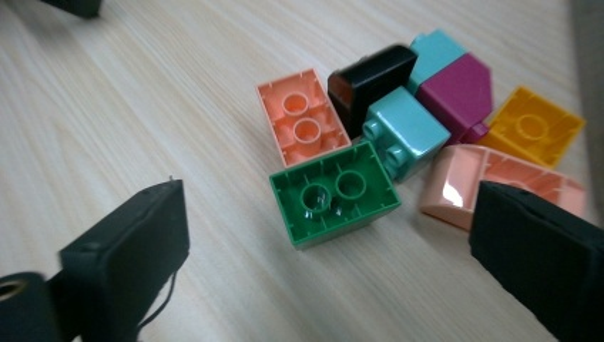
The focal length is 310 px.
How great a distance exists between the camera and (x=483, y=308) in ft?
0.433

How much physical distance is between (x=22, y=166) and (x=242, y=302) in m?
0.148

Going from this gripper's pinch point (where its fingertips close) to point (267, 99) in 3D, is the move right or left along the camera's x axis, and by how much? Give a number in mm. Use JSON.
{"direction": "left", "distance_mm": 26}

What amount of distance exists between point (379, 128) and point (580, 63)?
137 millimetres

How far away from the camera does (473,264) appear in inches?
5.47

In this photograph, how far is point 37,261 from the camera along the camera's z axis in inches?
5.95

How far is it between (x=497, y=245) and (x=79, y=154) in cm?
20.1

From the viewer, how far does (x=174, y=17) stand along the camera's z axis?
20.9 centimetres

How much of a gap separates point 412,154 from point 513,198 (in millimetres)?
54

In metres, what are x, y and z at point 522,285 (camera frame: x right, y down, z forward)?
(0.053, 0.027, 0.073)

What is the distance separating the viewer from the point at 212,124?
0.574ft

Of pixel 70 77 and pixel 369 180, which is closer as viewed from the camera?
pixel 369 180

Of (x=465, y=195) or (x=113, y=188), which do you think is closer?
(x=465, y=195)

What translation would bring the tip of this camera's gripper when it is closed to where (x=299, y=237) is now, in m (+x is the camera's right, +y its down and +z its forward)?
(-0.009, 0.021, 0.015)

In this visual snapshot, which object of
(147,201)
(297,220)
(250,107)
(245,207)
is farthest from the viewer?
(250,107)

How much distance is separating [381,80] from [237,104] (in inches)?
3.41

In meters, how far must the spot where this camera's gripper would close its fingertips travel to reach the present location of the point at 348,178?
0.024

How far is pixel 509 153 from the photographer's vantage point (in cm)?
13.7

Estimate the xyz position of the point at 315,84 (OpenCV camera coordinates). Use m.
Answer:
(0.007, -0.042, 0.153)

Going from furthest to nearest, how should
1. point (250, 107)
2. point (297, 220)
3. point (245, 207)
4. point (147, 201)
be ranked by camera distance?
1. point (250, 107)
2. point (245, 207)
3. point (297, 220)
4. point (147, 201)

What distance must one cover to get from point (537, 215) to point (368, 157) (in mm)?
74

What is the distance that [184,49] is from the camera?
0.198 meters

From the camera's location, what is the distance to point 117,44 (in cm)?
20.3

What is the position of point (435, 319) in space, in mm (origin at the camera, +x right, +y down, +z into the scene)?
(57, 64, 132)

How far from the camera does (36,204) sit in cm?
16.3

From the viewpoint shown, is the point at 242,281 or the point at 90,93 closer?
the point at 242,281

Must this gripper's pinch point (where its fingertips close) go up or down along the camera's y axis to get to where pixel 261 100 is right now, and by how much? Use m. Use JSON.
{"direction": "up", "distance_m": 0.040}
